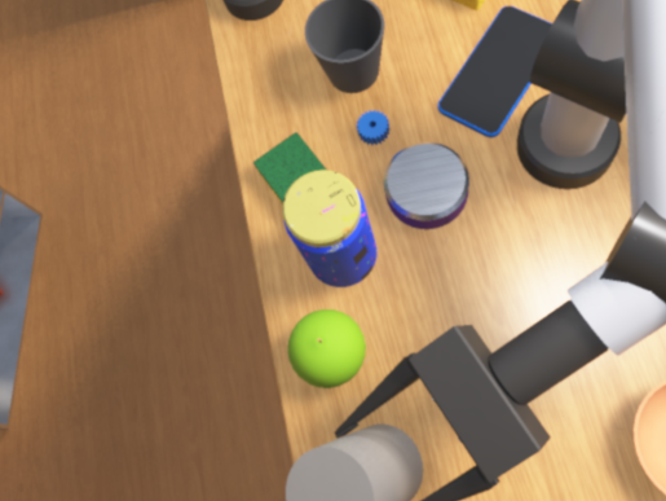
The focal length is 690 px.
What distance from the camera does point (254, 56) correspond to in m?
0.799

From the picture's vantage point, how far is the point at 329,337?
0.616 m

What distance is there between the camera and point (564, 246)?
67.6 centimetres

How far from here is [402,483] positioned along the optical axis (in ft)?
1.800

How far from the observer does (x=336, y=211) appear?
0.573 m

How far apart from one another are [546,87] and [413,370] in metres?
0.257

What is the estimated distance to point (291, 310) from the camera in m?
0.698

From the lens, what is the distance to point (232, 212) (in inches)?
65.08

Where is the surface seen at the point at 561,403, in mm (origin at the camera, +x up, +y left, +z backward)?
(-140, -209, -633)

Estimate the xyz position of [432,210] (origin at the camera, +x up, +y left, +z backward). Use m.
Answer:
(0.039, -0.097, -0.671)

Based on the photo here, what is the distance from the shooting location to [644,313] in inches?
17.99

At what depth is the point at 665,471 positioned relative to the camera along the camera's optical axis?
59.5 cm

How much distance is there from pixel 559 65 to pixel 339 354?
11.93 inches

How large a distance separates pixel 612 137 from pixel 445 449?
33.9 cm

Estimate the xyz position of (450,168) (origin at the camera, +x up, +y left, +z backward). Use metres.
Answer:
(0.081, -0.117, -0.682)
